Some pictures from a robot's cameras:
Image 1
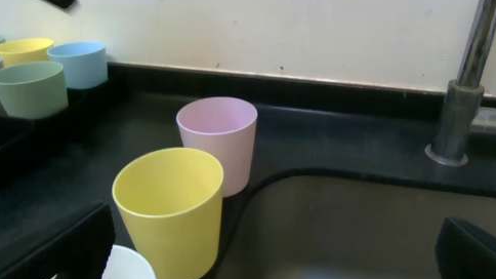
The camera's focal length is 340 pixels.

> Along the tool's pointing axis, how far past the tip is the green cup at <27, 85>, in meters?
0.275m
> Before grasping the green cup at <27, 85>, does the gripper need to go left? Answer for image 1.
Yep
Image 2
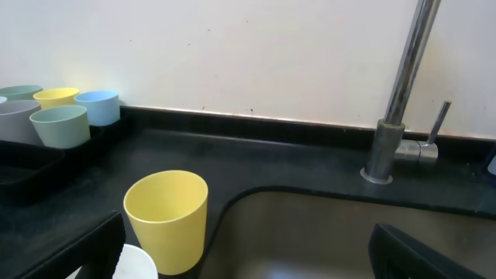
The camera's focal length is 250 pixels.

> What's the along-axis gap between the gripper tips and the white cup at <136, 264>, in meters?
0.042m
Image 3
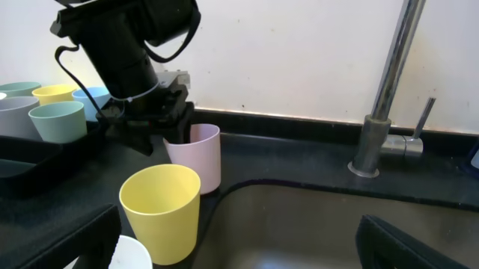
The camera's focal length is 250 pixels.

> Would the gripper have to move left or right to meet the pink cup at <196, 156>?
Left
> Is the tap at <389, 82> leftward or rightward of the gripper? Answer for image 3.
Right
